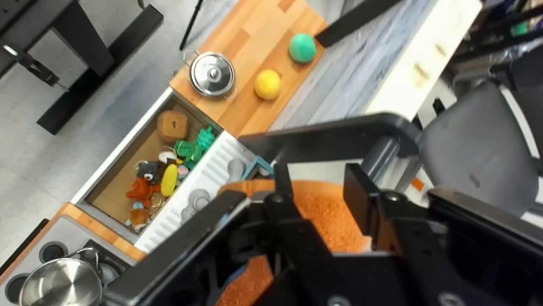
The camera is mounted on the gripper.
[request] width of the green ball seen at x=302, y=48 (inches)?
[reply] 2.6
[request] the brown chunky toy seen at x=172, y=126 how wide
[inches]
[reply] 2.9
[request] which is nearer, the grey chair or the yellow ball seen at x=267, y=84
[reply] yellow ball
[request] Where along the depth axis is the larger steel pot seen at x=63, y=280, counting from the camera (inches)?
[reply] 22.5
